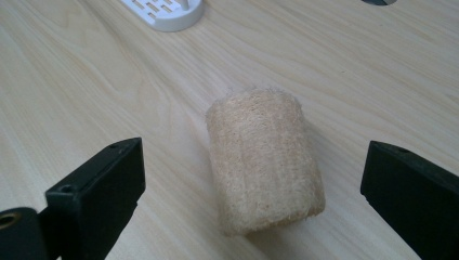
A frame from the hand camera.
To fit around the cream fuzzy roller at pixel (266, 174), the fingers should spread 5.6 cm.
Measured from the camera, the cream fuzzy roller at pixel (266, 174) is 11.4 cm away.
